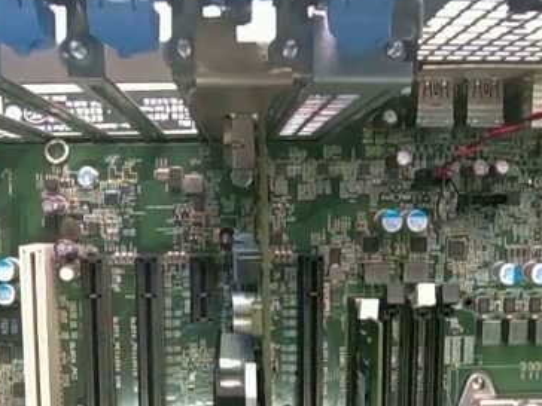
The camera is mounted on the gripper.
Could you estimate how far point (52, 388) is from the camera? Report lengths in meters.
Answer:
0.210 meters or so.
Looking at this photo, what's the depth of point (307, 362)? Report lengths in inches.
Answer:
Somewhere near 8.8 inches.
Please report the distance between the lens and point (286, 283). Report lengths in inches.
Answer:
Its depth is about 8.8 inches.
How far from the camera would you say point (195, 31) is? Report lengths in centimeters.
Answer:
It's roughly 11.5 centimeters from the lens.
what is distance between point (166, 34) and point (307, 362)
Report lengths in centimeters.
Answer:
About 14.8 centimeters, straight-line.
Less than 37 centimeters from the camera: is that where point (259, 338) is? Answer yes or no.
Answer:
Yes
